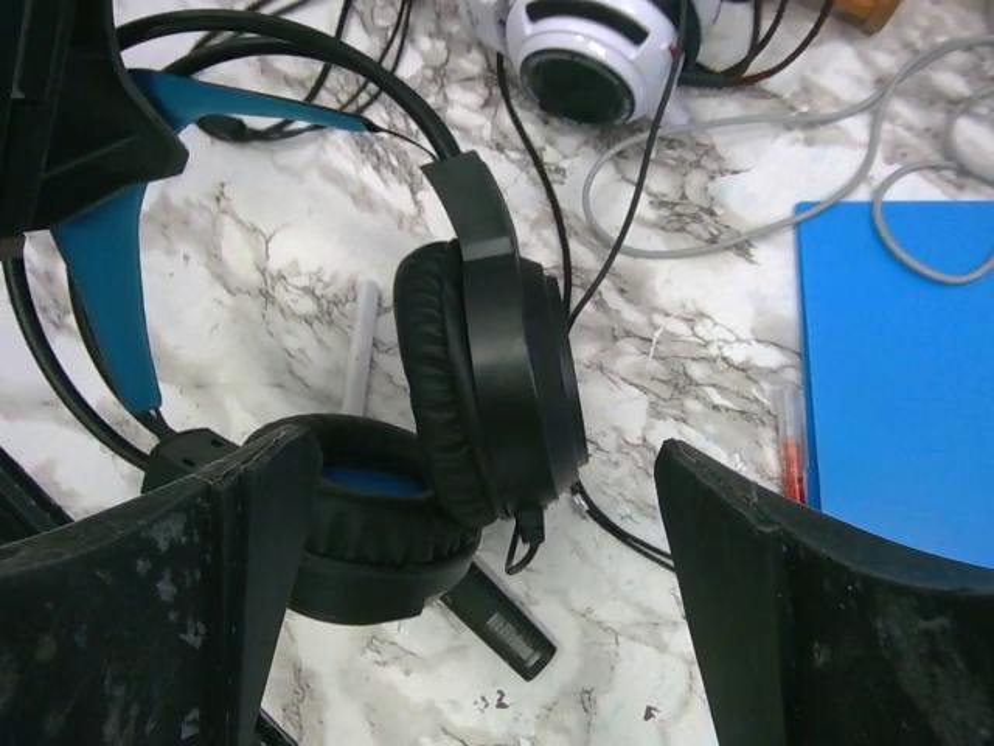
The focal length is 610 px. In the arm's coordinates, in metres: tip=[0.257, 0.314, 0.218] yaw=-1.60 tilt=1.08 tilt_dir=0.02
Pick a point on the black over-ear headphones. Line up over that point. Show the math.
Black over-ear headphones: at (491, 389)
Going straight down, the gripper lands at: (502, 471)
Error right in the picture: about -0.002 m
Error up in the picture: about 0.025 m
Picture right, in the arm's axes = (cos(yaw), sin(yaw)) = (cos(-1.60), sin(-1.60)) = (-0.029, -1.000)
Picture up, in the arm's axes = (-sin(yaw), cos(yaw)) = (1.000, -0.029)
Move = error right * picture right + error up * picture up = -0.002 * (-0.029, -1.000) + 0.025 * (1.000, -0.029) = (0.025, 0.001) m
New position = tip + move = (0.257, 0.314) + (0.025, 0.001) = (0.282, 0.315) m
Length of the move = sqrt(0.025^2 + 0.001^2) = 0.025 m
Lined up before the move (within 0.02 m)? 0.025 >= 0.02, so no
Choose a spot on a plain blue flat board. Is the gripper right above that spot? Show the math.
Plain blue flat board: at (893, 359)
Going straight down, the gripper lands at: (502, 471)
Error right in the picture: about 0.200 m
Error up in the picture: about 0.062 m
Picture right, in the arm's axes = (cos(yaw), sin(yaw)) = (cos(-1.60), sin(-1.60)) = (-0.029, -1.000)
Picture up, in the arm's axes = (-sin(yaw), cos(yaw)) = (1.000, -0.029)
Move = error right * picture right + error up * picture up = 0.200 * (-0.029, -1.000) + 0.062 * (1.000, -0.029) = (0.056, -0.202) m
New position = tip + move = (0.257, 0.314) + (0.056, -0.202) = (0.313, 0.112) m
Length of the move = sqrt(0.056^2 + (-0.202)^2) = 0.210 m
Lined up (within 0.02 m)? 0.210 >= 0.02, so no
